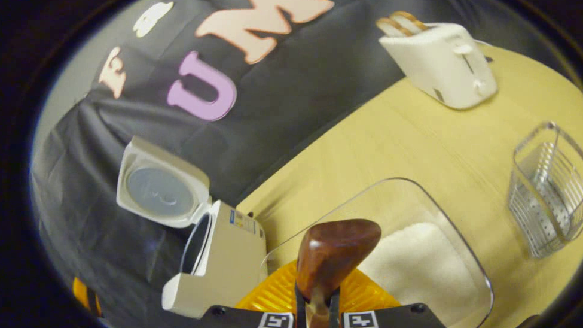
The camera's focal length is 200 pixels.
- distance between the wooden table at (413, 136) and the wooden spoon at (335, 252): 13.4 in
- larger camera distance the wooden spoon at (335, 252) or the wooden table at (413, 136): the wooden table
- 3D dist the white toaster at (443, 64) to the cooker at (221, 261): 20.5 in
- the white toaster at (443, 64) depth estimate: 7.2 in
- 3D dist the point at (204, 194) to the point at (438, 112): 21.7 in
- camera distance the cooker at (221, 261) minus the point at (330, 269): 8.4 in
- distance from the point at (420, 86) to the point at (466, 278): 17.9 in
